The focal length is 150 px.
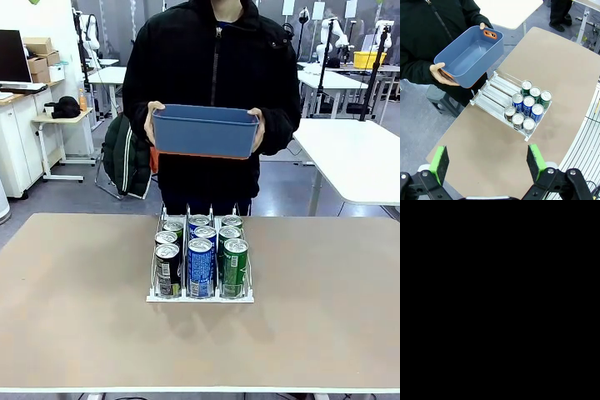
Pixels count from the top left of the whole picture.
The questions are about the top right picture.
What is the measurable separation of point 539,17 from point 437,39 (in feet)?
7.822

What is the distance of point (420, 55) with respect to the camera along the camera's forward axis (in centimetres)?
62.1

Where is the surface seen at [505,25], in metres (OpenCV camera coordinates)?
(0.051, -0.602, 1.113)

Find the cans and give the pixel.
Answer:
(527, 106)

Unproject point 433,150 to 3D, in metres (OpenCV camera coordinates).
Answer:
(-0.372, 0.288, 0.761)

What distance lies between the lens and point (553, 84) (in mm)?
827

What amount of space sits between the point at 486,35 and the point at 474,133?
50.4 cm

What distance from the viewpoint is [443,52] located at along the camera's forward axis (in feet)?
1.957

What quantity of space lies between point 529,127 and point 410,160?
5.819 feet

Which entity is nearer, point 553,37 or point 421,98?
point 553,37

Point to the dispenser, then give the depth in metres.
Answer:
[494,87], 0.869 metres

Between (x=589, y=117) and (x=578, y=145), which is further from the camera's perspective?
(x=589, y=117)

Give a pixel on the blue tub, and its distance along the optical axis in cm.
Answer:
(468,56), 68.1 cm

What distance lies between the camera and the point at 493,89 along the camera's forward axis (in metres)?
0.865

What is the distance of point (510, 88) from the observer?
2.790 feet

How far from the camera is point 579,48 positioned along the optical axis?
0.911m

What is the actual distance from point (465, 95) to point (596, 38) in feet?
7.915

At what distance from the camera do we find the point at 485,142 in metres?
0.744

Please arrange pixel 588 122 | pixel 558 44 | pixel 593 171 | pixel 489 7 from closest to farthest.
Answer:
1. pixel 593 171
2. pixel 588 122
3. pixel 558 44
4. pixel 489 7

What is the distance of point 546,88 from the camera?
2.703ft
